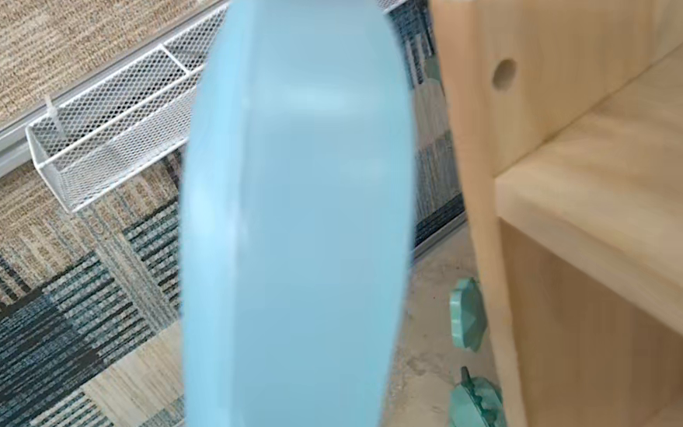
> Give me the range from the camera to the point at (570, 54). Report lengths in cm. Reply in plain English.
Relative to the camera, the point at (570, 54) sits at a depth of 15.5 centimeters.
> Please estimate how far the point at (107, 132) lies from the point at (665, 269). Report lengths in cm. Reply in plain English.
Between the point at (107, 132) and the point at (665, 269), the distance is 42.0 centimeters.
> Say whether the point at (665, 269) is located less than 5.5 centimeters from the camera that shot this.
no
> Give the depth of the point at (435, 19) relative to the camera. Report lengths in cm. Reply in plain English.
From the lens, the point at (435, 19) is about 14.1 centimeters away.
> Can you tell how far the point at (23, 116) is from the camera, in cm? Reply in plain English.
The point at (23, 116) has a depth from the camera of 43.7 centimeters.
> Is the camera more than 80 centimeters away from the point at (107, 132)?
no
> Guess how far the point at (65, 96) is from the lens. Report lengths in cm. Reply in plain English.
From the viewpoint of this photo, the point at (65, 96) is 44.3 centimeters away.
